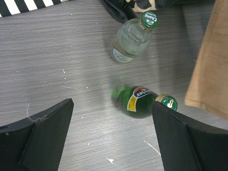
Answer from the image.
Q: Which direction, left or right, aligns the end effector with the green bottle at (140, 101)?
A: right
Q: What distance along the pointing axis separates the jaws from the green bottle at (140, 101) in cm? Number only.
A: 4.3
